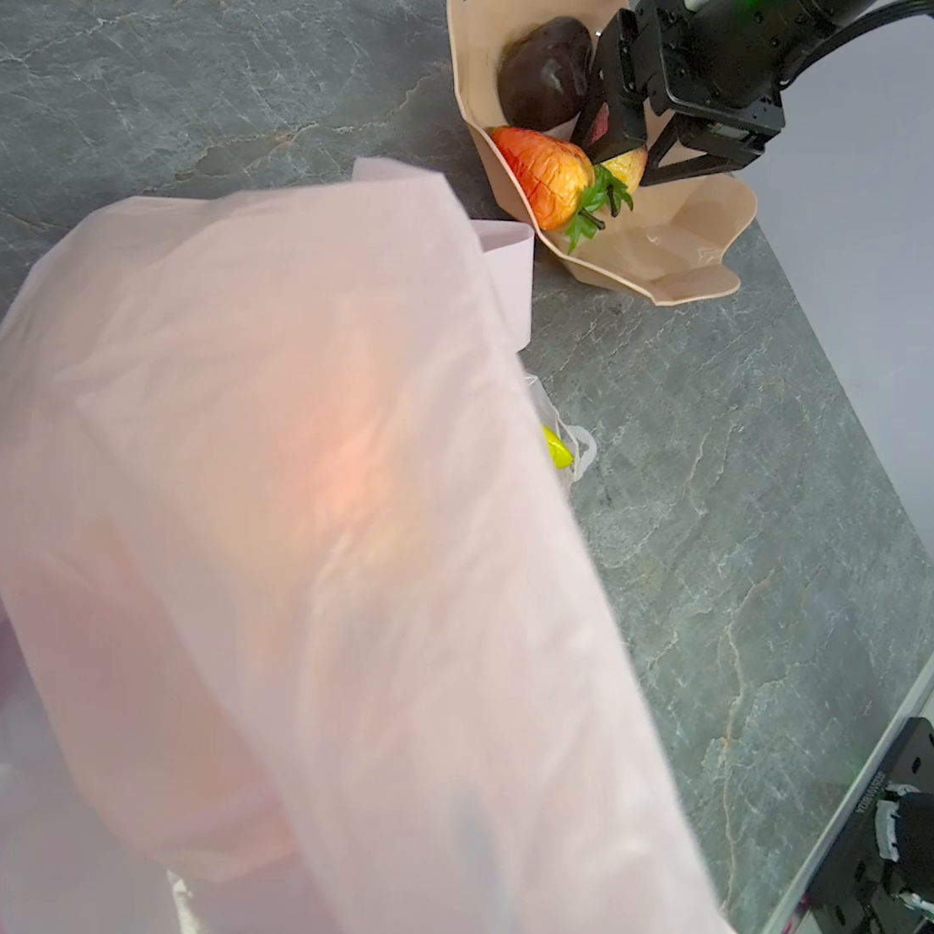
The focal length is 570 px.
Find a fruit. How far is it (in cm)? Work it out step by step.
Position in the image: (541, 68)
Edge pixels: (499, 66), (587, 78)
Span in the image = sqrt((587 - 499)^2 + (78 - 66)^2) = 89 px
Real span ≈ 5.9 cm
Distance from the camera = focal length * real span / span in the image = 570 * 5.9 / 89 = 37.8 cm
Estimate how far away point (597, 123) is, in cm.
36.3
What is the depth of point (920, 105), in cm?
47.6
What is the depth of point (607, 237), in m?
0.423
